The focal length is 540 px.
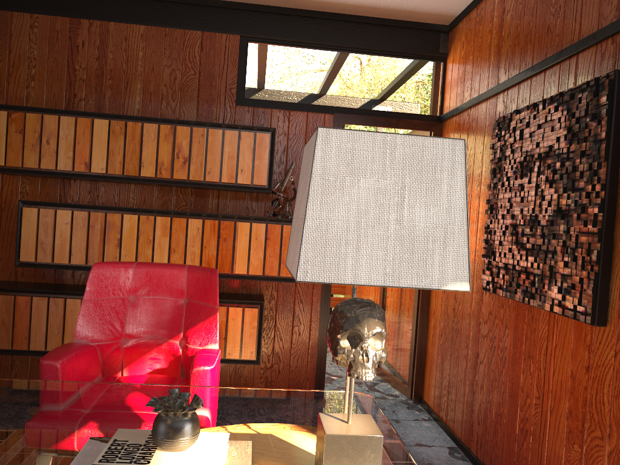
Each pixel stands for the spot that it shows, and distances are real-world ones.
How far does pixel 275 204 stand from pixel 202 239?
0.50m

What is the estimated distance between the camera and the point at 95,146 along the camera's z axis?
312cm

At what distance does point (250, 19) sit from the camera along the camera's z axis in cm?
350

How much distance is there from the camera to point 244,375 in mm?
3566

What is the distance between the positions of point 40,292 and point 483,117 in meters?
2.73

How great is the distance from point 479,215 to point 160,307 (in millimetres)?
1745

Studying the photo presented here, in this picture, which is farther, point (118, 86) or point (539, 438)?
point (118, 86)

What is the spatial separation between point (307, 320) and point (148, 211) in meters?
1.25

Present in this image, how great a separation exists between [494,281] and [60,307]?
241 centimetres

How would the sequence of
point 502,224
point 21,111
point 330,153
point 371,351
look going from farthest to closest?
point 21,111 → point 502,224 → point 371,351 → point 330,153

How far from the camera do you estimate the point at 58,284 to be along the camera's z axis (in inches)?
133

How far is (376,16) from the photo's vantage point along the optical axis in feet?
11.6

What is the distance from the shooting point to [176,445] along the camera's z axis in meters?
1.09

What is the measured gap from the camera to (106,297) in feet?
7.67

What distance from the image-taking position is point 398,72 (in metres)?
3.64

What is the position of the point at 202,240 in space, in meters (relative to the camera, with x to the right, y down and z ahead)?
(-0.65, 0.05, 3.23)

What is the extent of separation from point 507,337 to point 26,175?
2.86 meters

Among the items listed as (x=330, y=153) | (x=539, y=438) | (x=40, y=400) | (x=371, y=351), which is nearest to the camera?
(x=330, y=153)

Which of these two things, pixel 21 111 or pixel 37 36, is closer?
pixel 21 111

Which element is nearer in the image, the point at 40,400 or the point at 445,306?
the point at 40,400

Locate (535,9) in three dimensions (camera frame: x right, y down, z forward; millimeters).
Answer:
(1043, -1031, 2482)

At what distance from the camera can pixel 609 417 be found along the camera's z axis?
180cm

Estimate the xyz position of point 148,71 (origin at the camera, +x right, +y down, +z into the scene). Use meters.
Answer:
(-1.04, -1.03, 3.45)
